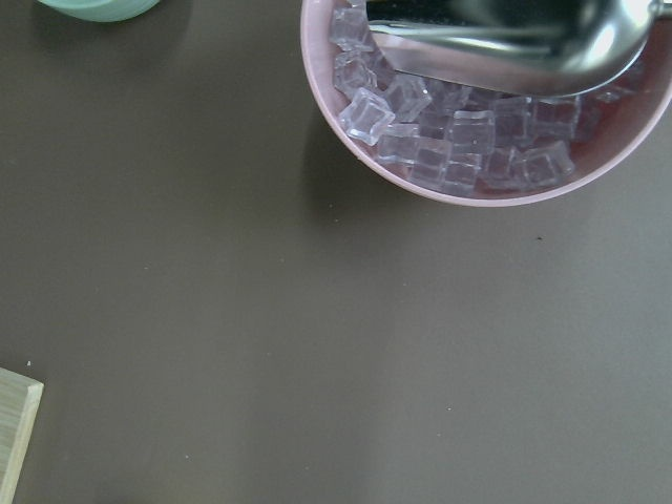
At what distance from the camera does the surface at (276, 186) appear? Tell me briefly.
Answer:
The surface at (276, 186) sits about 36 cm away.
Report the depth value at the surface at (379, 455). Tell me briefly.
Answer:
Close to 34 cm.
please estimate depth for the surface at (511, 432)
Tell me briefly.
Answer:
It's 33 cm away.
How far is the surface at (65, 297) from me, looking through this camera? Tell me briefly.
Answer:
37 cm or so.
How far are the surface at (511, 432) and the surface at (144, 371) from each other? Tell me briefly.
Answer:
Roughly 27 cm in a straight line.
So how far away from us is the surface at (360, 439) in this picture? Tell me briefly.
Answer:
Maybe 34 cm.
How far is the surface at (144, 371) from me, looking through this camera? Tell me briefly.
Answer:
Close to 36 cm.
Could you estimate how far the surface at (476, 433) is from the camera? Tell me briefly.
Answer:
Roughly 33 cm from the viewpoint.
